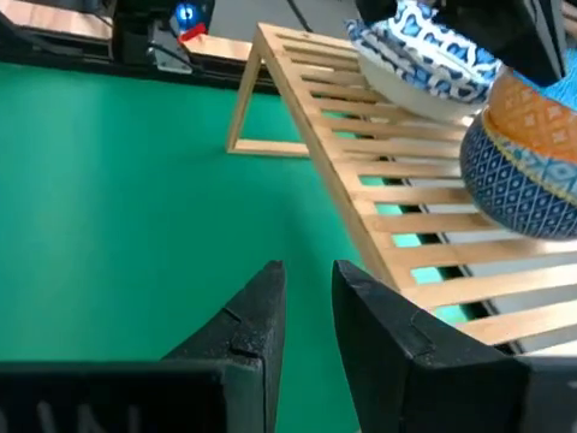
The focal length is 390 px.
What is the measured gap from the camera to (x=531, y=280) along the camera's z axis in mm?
268

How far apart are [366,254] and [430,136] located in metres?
0.18

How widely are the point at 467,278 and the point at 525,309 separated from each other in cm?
4.1

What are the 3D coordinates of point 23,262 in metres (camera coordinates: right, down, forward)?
(-0.231, 0.040, 0.334)

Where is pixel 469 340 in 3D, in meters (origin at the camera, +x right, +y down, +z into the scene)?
(0.030, 0.021, 0.066)

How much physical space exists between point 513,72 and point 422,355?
0.838 ft

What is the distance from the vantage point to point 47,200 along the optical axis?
1.261 ft

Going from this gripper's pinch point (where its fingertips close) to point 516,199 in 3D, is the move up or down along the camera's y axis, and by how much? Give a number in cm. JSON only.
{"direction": "up", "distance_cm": 3.0}

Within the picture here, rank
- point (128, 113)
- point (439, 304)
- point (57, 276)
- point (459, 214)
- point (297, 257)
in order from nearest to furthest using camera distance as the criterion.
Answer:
point (439, 304)
point (459, 214)
point (57, 276)
point (297, 257)
point (128, 113)

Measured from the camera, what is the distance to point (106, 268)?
35.6cm

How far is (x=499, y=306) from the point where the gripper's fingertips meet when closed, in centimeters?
18.6

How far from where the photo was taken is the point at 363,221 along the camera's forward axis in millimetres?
255

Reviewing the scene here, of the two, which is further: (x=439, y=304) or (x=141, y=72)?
(x=141, y=72)

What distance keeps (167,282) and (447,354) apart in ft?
1.11

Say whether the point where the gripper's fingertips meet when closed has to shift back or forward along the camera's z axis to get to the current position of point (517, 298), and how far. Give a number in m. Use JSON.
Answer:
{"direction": "forward", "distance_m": 0.144}

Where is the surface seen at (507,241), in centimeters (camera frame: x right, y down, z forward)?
(16.2, 1.8, 29.1)

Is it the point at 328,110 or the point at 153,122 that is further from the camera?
the point at 153,122

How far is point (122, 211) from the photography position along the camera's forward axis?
406 mm

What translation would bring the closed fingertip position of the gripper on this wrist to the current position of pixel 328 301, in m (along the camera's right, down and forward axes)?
(0.034, 0.071, 0.305)

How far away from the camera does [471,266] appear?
0.26 m

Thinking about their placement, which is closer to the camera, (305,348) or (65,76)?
(305,348)

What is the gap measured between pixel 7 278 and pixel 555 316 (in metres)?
0.41

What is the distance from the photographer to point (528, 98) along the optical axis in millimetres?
241

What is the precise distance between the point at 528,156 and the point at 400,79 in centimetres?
13.9

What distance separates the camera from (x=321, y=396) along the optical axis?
0.34 m

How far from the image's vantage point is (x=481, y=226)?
0.29m

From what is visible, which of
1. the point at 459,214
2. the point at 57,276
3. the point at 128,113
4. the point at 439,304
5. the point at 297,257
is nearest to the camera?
the point at 439,304
